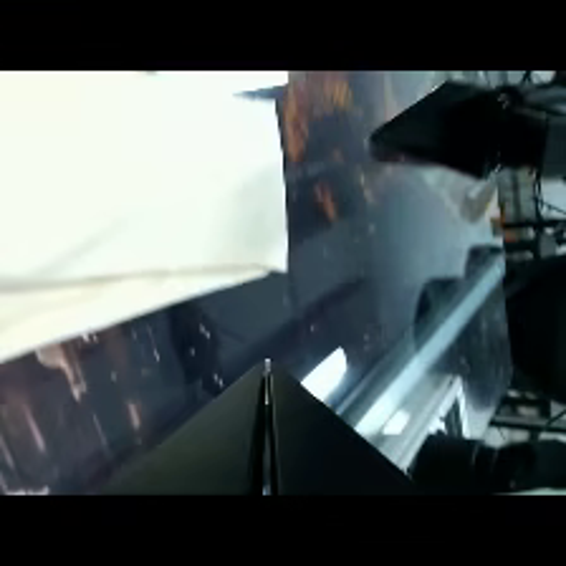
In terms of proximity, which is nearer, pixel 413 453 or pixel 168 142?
pixel 168 142

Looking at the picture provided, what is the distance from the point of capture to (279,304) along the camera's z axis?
1.858 feet

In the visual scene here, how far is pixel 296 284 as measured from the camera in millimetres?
589

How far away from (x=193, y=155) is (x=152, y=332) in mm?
141

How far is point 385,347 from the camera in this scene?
0.760 meters

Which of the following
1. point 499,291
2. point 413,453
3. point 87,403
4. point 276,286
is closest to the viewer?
point 87,403

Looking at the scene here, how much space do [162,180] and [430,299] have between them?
54.6 centimetres

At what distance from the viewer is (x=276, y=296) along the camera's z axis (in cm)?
56.2

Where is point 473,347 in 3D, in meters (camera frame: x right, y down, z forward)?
(0.357, 0.093, 1.031)

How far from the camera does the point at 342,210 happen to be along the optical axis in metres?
0.661

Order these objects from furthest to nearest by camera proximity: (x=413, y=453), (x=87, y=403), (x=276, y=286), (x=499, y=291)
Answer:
(x=499, y=291) → (x=413, y=453) → (x=276, y=286) → (x=87, y=403)

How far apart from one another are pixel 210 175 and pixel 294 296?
0.519 feet

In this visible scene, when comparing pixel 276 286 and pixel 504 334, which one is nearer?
pixel 276 286

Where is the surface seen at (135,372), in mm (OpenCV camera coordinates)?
(-90, 56, 424)

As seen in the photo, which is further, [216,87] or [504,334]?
[504,334]

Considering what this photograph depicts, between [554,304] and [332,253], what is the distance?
4.057 feet

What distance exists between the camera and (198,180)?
0.473m

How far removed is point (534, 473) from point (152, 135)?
23.87 inches

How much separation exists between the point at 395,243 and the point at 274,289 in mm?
277

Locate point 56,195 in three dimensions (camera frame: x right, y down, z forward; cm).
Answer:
(-12.7, -5.9, 37.1)

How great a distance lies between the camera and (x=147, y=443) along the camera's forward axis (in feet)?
1.430

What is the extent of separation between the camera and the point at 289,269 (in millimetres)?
578

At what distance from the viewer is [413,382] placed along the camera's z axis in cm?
81.7
